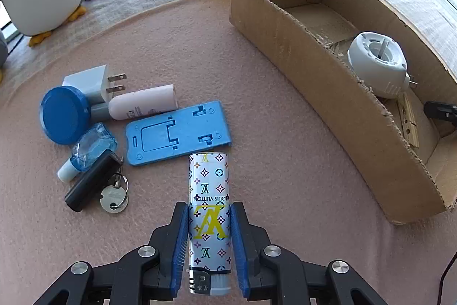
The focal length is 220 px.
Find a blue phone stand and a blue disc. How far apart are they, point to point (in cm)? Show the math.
Blue phone stand: pixel (177, 132), depth ~ 16.2 cm
Blue disc: pixel (64, 114), depth ~ 15.0 cm
Gap across the image ~ 9.3 cm
Depth gap = 16.2 - 15.0 = 1.2 cm
Straight-line distance = sqrt(gap across the image**2 + depth gap**2) = sqrt(9.3**2 + 1.2**2) = 9.4 cm
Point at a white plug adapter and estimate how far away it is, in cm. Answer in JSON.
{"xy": [93, 83], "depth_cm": 16.3}
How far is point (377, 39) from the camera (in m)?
0.147
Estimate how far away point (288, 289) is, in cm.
5.8
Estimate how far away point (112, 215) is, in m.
0.145
